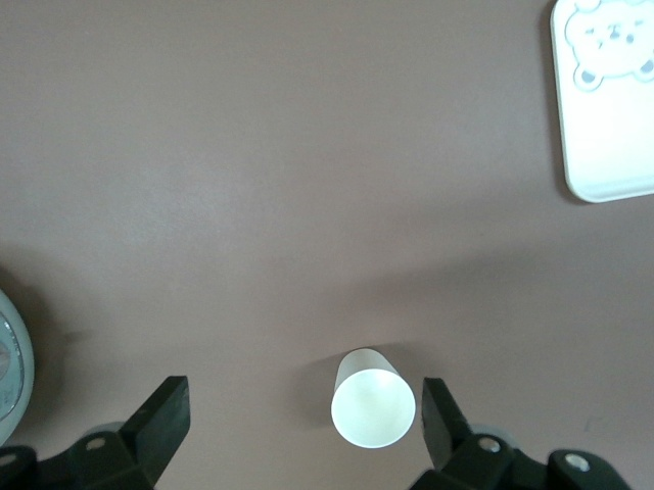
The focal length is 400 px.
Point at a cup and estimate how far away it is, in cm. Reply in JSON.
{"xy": [373, 402], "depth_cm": 35.2}
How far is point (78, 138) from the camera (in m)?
0.411
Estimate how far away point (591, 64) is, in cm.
41.1
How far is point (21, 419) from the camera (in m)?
0.442
